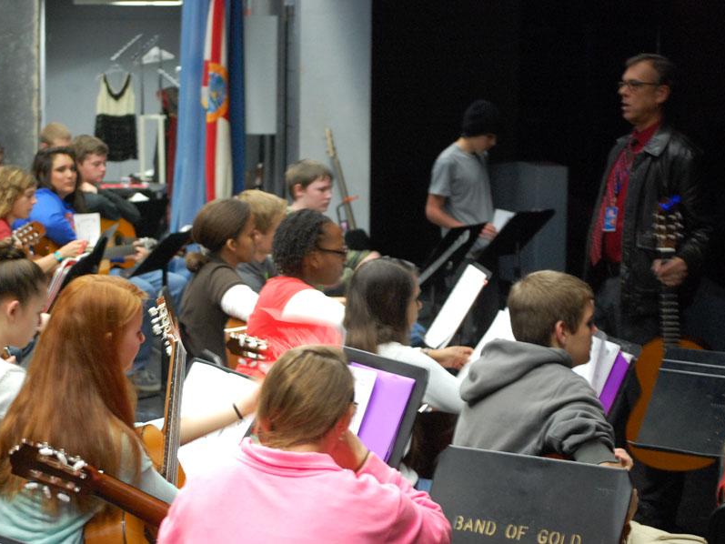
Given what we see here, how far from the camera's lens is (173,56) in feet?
54.9

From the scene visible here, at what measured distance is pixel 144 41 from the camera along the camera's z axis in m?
16.8

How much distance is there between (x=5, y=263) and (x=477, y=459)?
1657mm

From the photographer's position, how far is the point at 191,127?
8296 mm

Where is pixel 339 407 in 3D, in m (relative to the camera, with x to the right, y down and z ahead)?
(-0.04, 0.27, 2.22)

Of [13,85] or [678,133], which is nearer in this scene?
[678,133]

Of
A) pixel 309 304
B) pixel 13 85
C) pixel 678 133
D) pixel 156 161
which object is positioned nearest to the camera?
pixel 309 304

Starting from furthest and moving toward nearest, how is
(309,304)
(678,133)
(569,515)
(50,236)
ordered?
(50,236)
(678,133)
(309,304)
(569,515)

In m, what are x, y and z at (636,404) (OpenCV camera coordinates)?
(1.28, 0.62, 5.31)

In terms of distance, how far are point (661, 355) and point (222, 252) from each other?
80.0 inches

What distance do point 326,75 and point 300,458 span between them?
6536 millimetres

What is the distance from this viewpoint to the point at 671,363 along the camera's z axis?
11.5ft

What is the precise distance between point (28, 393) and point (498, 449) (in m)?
1.18

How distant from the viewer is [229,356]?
15.1 ft

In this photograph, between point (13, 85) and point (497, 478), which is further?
point (13, 85)

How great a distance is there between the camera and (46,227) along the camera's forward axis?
6.52m

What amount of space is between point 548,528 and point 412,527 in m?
0.39

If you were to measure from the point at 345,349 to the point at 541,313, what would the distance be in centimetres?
56

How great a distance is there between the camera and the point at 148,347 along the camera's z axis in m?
7.17

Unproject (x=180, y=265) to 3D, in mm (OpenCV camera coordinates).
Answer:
(-1365, -51, 8475)

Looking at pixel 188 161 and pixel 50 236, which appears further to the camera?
pixel 188 161

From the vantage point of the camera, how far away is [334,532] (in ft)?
6.82

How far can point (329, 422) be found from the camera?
2205mm
